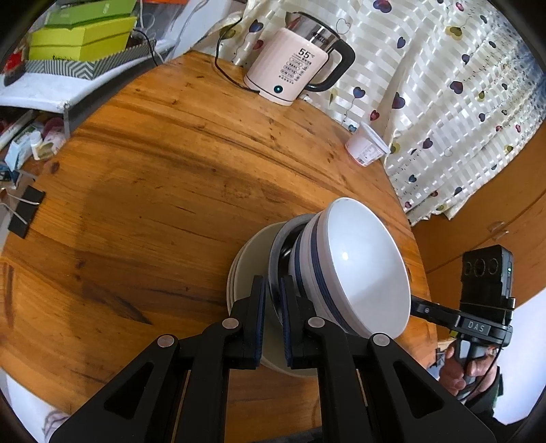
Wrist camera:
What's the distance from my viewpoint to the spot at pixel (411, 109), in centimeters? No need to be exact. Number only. 51
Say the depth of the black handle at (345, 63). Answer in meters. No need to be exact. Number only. 0.39
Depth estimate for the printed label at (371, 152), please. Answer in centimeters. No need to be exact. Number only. 48
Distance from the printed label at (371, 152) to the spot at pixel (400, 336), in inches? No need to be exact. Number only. 17
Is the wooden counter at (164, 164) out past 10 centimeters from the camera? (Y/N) Y
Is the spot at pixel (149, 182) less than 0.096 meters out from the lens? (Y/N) N
